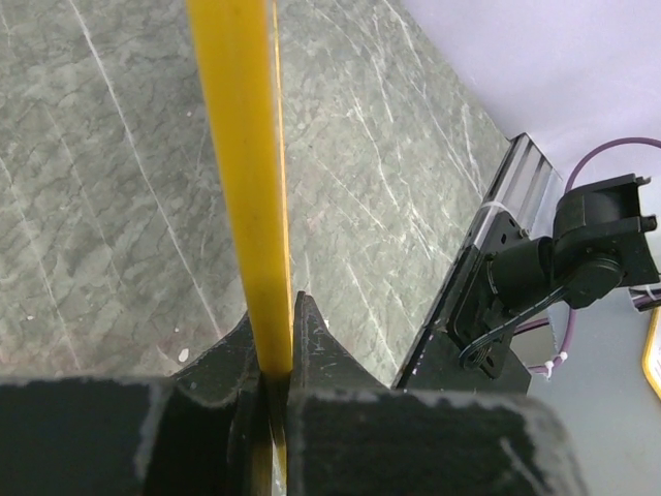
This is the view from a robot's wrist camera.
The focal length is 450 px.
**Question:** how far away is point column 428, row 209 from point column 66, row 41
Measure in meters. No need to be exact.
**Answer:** Around 0.33 m, point to point.

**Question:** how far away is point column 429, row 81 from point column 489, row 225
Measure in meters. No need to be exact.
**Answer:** Around 0.19 m, point to point.

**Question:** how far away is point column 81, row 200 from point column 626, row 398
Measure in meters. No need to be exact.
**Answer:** Around 0.64 m, point to point.

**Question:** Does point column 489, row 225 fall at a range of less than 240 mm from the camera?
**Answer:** No

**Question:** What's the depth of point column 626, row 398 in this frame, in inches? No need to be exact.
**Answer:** 22 in, roughly.

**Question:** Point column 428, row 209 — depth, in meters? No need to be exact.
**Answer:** It's roughly 0.45 m from the lens.

